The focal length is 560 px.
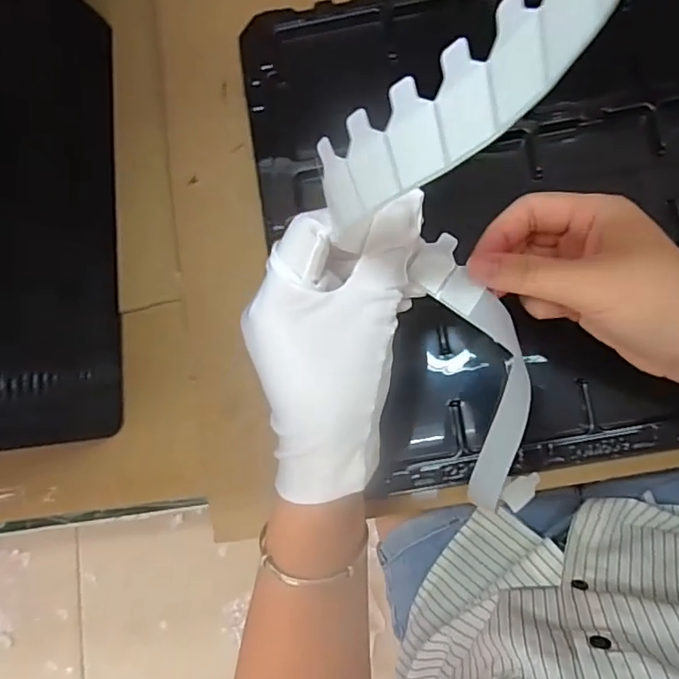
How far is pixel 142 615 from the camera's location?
48.04 inches

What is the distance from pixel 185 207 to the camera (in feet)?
1.451

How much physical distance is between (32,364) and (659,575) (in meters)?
0.479

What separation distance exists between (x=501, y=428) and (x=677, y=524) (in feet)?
0.792

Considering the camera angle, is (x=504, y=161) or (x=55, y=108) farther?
(x=55, y=108)

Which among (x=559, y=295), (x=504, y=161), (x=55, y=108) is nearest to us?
(x=559, y=295)

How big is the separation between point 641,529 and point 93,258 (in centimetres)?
48.2

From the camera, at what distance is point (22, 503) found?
47.1 cm

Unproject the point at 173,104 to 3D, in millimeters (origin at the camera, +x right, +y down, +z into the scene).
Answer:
(-122, -183, 456)

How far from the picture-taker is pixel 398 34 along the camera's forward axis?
384 millimetres

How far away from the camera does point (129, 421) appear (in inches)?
17.70

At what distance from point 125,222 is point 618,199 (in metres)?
0.366

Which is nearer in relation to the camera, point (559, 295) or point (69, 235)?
point (559, 295)

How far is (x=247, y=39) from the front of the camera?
0.402 m

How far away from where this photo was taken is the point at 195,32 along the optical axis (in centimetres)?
46.0

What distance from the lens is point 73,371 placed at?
0.446 meters

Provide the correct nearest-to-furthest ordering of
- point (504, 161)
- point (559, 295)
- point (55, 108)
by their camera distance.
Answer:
point (559, 295)
point (504, 161)
point (55, 108)

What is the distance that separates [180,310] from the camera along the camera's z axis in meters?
0.440

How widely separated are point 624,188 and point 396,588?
0.395 m

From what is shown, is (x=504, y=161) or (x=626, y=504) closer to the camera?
(x=504, y=161)

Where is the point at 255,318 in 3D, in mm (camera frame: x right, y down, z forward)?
(-34, -10, 264)

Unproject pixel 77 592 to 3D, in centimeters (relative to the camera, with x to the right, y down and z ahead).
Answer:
(-51.3, 51.4, 128.0)

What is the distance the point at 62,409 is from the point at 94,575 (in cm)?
98.0
